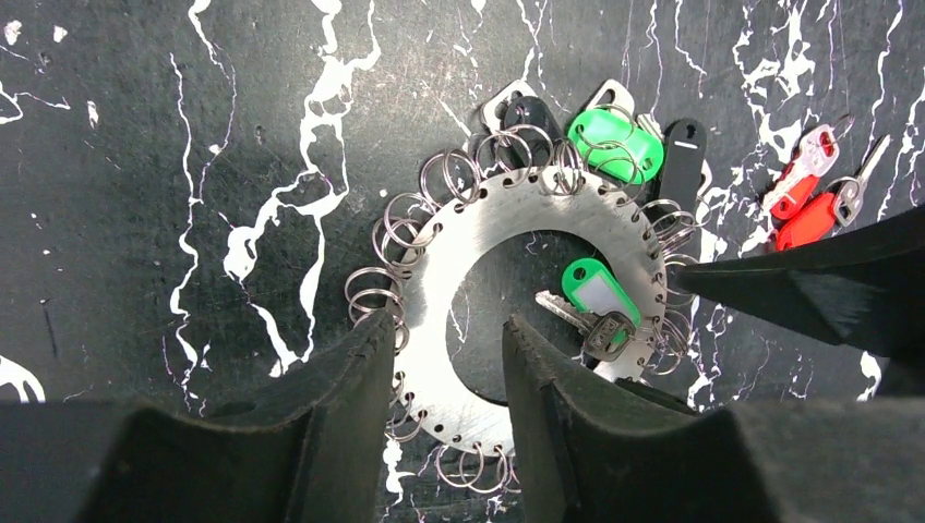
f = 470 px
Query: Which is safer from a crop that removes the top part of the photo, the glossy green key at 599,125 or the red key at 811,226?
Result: The red key.
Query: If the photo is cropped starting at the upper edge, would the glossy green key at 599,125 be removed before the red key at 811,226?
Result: Yes.
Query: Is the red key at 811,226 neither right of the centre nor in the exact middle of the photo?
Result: No.
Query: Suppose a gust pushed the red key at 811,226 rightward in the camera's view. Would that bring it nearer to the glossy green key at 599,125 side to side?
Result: No.
